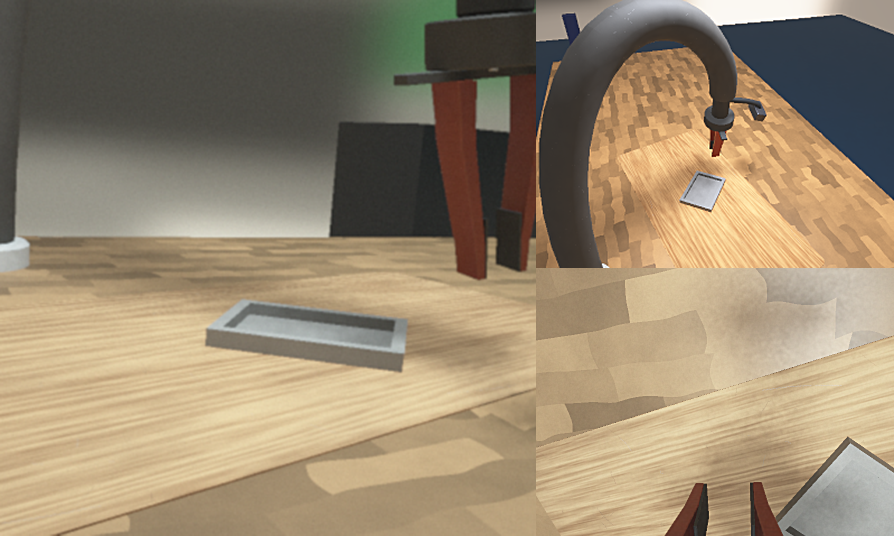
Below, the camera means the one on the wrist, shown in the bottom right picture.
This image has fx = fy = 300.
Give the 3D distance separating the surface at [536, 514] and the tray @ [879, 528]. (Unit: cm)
Around 29.0 centimeters.
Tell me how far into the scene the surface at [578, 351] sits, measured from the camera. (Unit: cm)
Around 22.5 centimeters.
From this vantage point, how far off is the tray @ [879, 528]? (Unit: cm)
Around 20.0 centimeters.
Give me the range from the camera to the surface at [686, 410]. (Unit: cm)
Around 21.5 centimeters.
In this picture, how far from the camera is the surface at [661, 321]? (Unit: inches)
Around 8.0 inches.
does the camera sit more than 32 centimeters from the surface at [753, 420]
No.
